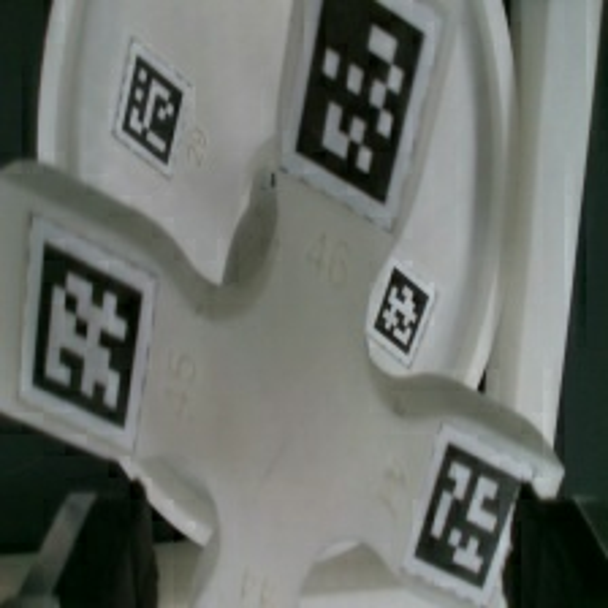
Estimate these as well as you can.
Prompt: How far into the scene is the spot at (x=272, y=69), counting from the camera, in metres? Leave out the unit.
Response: 0.184

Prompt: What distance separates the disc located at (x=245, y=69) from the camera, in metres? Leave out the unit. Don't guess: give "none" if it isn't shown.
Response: 0.183

